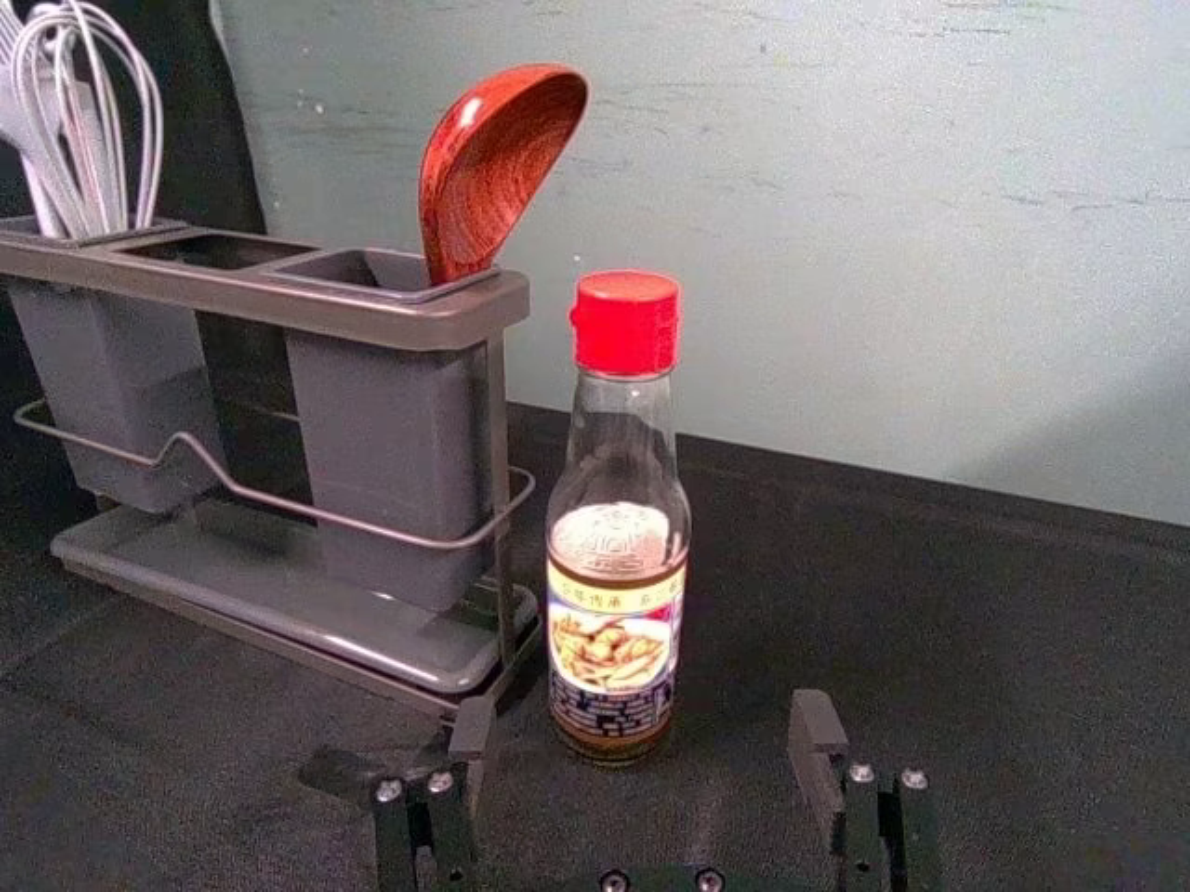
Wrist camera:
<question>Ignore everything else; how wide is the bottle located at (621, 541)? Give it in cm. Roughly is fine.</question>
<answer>Best guess: 5 cm.</answer>
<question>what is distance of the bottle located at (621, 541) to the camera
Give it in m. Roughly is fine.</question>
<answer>Close to 0.22 m.</answer>
